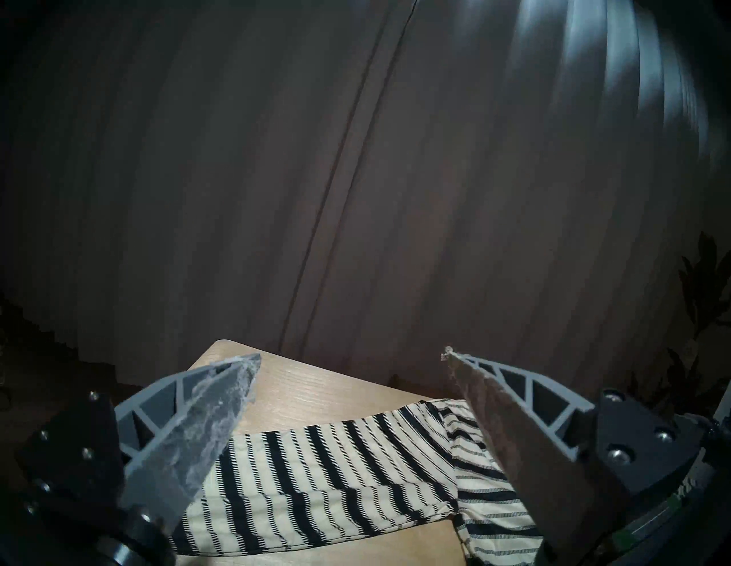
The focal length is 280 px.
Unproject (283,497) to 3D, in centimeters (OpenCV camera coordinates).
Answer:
(-7.2, 20.1, 23.2)

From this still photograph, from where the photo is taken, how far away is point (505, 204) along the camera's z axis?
997 millimetres

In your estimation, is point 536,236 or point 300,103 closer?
point 300,103

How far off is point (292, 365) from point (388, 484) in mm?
247

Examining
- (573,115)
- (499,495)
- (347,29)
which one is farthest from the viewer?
(573,115)

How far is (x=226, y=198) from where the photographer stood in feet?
3.08

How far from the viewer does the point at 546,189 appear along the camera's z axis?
0.98 meters

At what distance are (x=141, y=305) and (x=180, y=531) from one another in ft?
3.70

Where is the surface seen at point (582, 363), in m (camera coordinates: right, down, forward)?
(1.030, 0.380, 1.154)

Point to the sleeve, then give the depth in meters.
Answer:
(317, 474), 0.280 meters

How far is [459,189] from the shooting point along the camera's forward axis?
0.98m

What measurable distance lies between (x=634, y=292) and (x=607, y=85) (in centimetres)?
93.1

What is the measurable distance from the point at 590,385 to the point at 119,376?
7.332ft

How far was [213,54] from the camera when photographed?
0.81 m

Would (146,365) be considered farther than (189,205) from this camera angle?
Yes

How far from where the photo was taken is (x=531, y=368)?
45.83 inches

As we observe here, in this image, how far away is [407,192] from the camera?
3.209ft

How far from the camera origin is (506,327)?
111.5 centimetres
